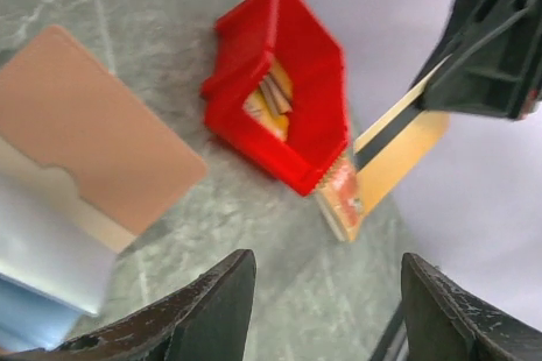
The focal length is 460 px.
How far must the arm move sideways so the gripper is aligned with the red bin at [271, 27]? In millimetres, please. left by 54
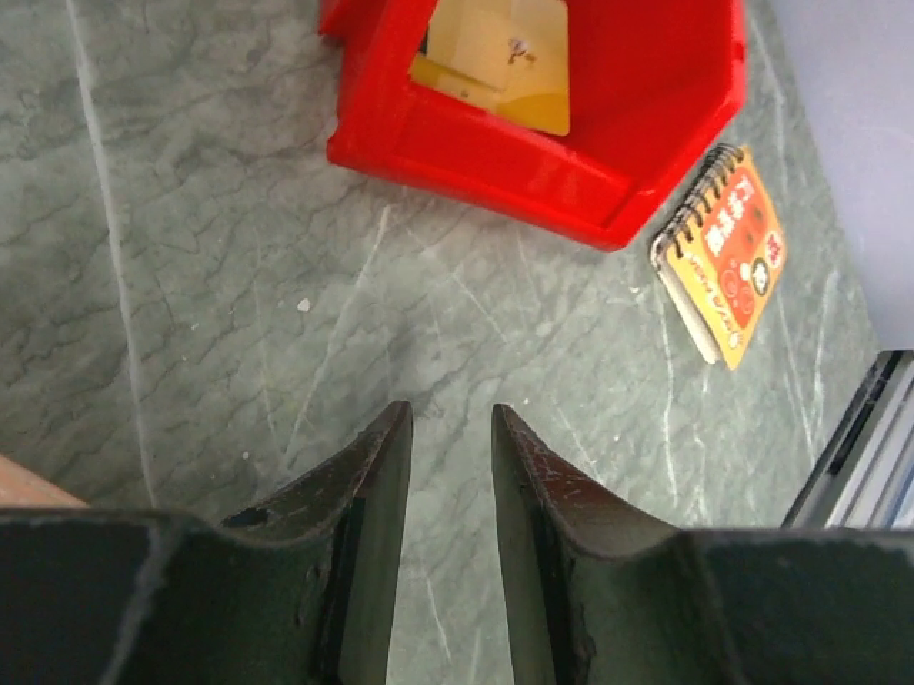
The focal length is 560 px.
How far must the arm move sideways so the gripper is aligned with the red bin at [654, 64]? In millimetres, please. right by 70
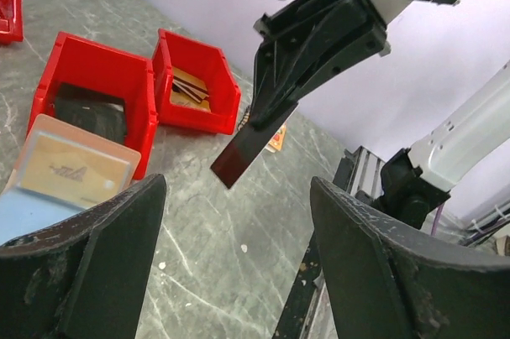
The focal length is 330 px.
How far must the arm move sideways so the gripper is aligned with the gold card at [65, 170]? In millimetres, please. left by 173
